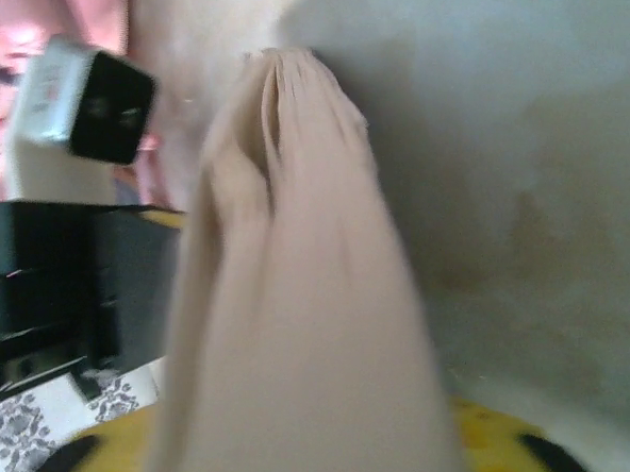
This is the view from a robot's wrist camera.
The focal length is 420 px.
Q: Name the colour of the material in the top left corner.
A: The material in the top left corner is pink.
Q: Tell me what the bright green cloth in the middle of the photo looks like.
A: The cloth in the middle is beige rather than bright green, and it is gathered into folds near its top end.
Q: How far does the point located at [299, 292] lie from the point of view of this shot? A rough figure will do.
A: 7 centimetres
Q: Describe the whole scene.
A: A beige piece of fabric, gathered near the top, fills the middle of the view in front of a grey, blotchy surface. On the left are some dark and pale boxy objects, with pink material above them and a white floral pattern below. Bits of yellow and black show along the bottom edge.
